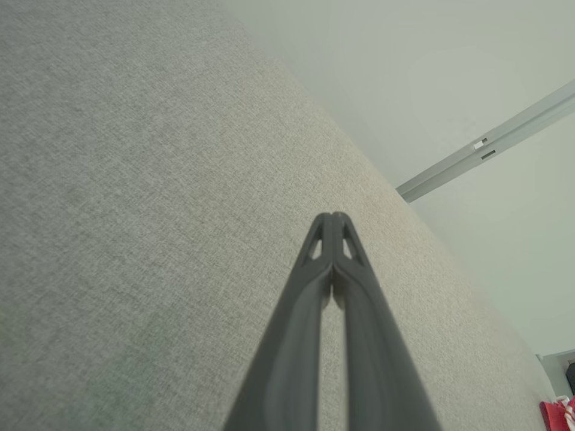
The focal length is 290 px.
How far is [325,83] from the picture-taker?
0.633 metres

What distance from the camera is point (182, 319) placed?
0.145 m

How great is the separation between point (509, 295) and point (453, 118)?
2.149 ft

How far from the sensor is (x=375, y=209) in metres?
0.320

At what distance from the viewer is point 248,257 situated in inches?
7.10

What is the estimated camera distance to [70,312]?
12.2 cm

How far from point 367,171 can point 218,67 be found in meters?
0.205

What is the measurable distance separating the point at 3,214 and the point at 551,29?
2.351ft

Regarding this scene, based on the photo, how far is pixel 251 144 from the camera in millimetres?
232

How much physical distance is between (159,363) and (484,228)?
2.811 feet

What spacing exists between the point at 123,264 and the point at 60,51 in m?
0.127

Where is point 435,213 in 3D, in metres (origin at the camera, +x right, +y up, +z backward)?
(0.412, 0.004, -0.772)

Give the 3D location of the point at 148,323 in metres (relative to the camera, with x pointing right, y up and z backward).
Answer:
(-0.060, -0.047, -0.136)

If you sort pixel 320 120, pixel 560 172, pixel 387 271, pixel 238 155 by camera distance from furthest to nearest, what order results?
pixel 560 172
pixel 320 120
pixel 387 271
pixel 238 155

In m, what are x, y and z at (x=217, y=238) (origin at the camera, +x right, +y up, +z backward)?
(-0.039, -0.013, -0.174)

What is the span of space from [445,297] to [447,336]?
2.16 inches

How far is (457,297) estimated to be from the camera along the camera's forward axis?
0.361 m

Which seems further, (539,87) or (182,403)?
(539,87)

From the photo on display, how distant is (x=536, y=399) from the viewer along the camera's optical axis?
38.5 centimetres

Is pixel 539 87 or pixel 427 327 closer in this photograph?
pixel 427 327

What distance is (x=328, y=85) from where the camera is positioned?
2.082 feet

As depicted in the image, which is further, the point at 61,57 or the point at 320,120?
the point at 320,120

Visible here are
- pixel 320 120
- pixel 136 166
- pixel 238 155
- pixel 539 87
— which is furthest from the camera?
pixel 539 87
